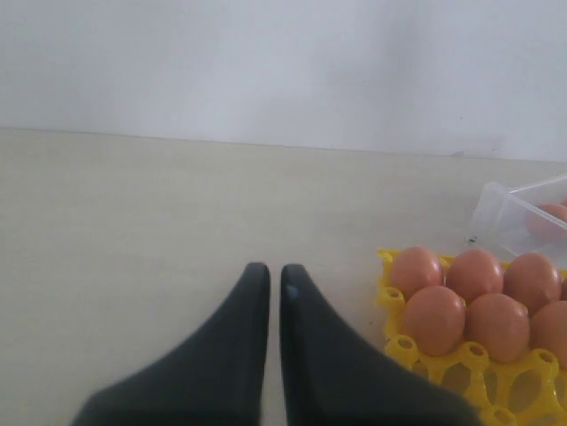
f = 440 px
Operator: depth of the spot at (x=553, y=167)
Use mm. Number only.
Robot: 644
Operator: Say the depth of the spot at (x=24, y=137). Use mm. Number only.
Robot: 577
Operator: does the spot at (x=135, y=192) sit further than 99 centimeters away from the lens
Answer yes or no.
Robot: no
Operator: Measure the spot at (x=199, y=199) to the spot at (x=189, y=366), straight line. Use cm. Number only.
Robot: 41.6
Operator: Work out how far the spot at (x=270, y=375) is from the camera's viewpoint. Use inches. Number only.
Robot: 11.1
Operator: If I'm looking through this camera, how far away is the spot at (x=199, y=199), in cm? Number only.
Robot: 47.5
